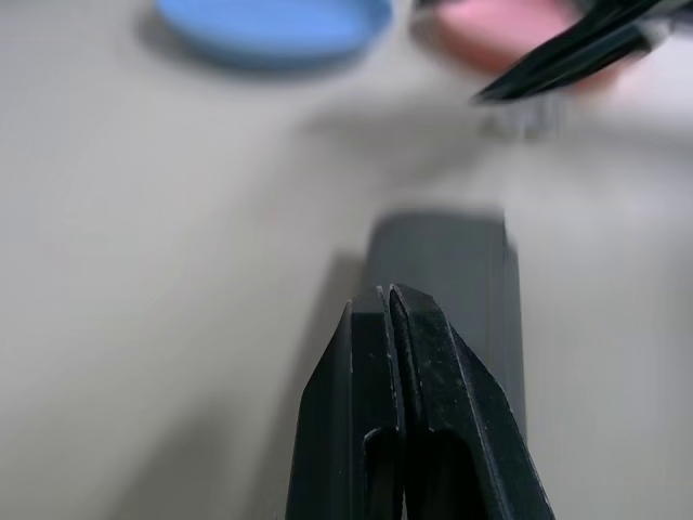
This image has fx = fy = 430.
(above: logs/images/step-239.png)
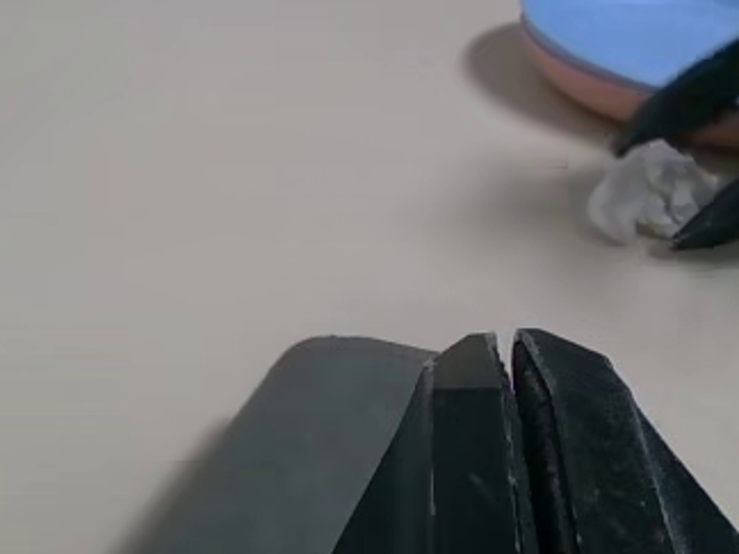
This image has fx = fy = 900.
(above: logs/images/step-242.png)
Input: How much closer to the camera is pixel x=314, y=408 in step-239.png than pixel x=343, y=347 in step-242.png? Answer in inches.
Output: 6.1 inches
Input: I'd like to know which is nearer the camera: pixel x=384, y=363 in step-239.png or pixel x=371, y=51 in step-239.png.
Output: Pixel x=384, y=363 in step-239.png
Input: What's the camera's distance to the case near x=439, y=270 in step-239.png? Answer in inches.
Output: ~5.7 inches
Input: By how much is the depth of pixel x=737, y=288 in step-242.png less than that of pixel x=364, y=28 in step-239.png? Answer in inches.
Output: 2.0 inches
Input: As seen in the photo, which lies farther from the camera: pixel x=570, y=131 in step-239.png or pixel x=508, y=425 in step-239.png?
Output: Pixel x=570, y=131 in step-239.png
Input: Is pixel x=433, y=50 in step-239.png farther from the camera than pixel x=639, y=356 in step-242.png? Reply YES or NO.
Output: YES
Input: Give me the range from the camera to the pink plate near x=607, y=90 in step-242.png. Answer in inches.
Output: ~15.1 inches
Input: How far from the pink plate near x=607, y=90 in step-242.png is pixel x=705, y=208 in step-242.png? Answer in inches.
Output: ~3.6 inches
